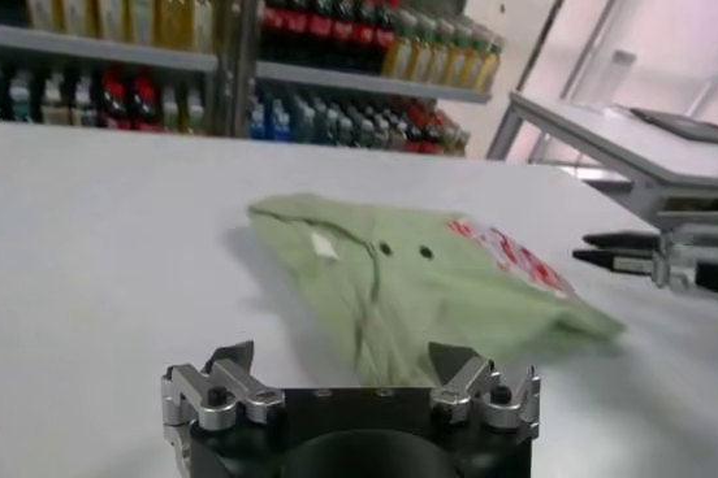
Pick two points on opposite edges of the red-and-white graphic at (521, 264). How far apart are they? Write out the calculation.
Actual span ≈ 14.0 cm
Edges: (454, 219), (570, 297)
Apparent span = sqrt((570 - 454)^2 + (297 - 219)^2) = 140 px
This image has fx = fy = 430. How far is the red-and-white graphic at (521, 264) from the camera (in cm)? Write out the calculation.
Depth = focal length * actual span / apparent span = 430 * 14.0 / 140 = 43.0 cm
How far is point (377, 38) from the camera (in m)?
1.292
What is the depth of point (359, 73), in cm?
132.9
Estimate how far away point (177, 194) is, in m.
0.446
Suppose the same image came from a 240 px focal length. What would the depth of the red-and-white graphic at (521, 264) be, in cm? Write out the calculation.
Depth = focal length * actual span / apparent span = 240 * 14.0 / 140 = 24.0 cm
